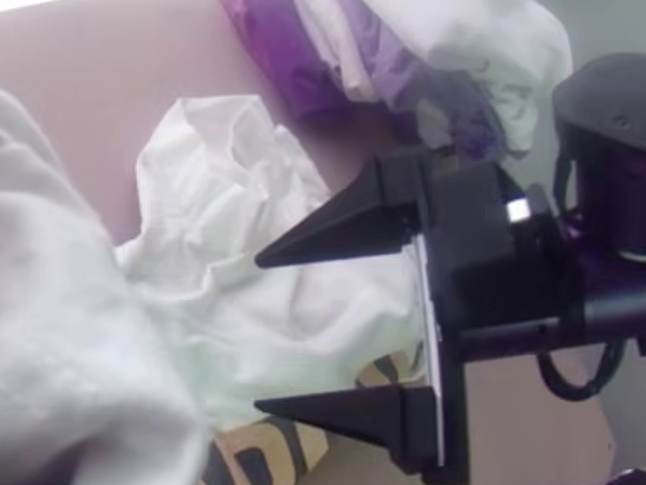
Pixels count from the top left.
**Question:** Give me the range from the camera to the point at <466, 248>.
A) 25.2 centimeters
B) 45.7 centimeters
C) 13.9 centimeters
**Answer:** A

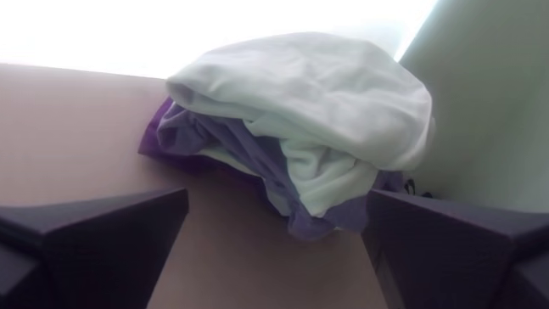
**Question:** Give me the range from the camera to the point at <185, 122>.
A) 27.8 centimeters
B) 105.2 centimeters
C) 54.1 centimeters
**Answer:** A

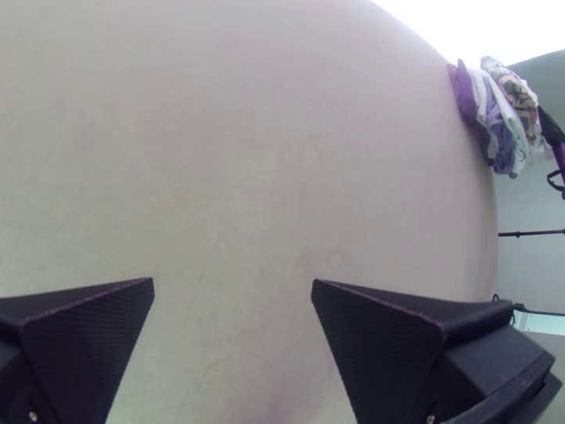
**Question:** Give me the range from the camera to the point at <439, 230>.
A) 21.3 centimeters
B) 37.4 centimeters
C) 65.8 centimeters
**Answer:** B

